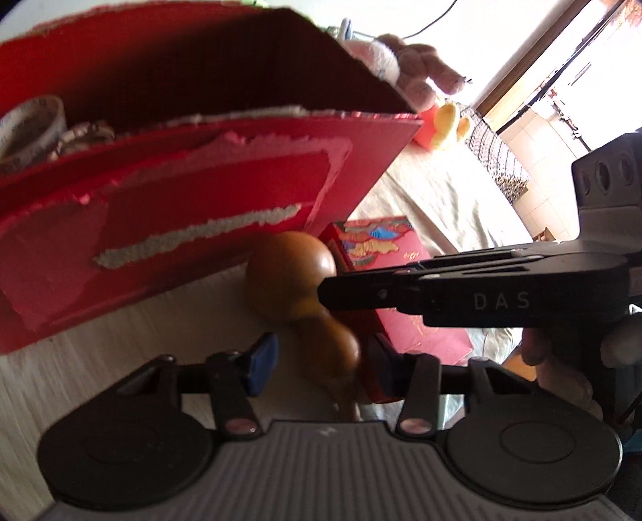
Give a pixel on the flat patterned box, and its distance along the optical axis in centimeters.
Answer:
[423,335], 18.8 centimeters

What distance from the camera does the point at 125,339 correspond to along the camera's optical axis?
5.90 inches

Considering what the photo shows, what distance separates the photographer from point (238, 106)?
0.293 metres

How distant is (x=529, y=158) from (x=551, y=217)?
0.551 meters

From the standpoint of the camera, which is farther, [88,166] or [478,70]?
[478,70]

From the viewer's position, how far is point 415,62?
1.023ft

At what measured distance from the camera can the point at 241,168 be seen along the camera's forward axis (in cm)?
11.7

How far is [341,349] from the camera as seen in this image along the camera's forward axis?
166 millimetres

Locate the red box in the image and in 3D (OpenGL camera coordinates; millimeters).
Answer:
(201, 217), at (-61, 23, -131)

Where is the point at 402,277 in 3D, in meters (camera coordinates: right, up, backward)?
(0.030, -0.005, -0.121)

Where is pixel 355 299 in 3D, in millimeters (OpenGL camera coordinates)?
(11, -16, -137)

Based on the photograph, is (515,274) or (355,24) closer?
(515,274)

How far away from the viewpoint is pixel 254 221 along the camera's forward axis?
0.164 m

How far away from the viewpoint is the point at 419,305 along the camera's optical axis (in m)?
0.114

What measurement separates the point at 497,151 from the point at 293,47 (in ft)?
3.701

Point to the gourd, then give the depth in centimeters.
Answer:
(293,277), 16.3 centimeters

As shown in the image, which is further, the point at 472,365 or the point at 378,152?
the point at 378,152

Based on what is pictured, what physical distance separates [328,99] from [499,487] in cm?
25.2

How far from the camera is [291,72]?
0.774ft

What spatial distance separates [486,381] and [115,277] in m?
0.168
